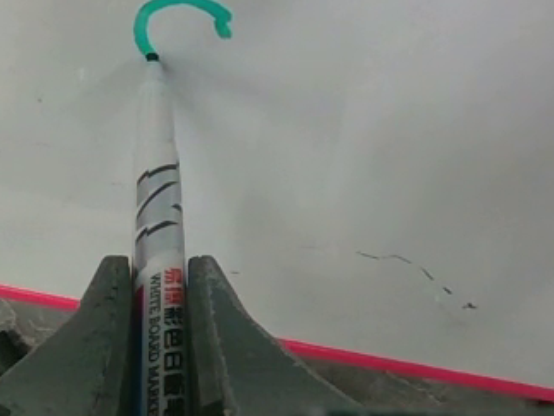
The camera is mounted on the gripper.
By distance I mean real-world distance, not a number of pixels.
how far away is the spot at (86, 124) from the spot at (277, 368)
12.3 cm.

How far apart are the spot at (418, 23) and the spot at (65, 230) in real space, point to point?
12.3 cm.

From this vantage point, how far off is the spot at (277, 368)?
9.2 cm.

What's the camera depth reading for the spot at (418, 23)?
16.9 cm.

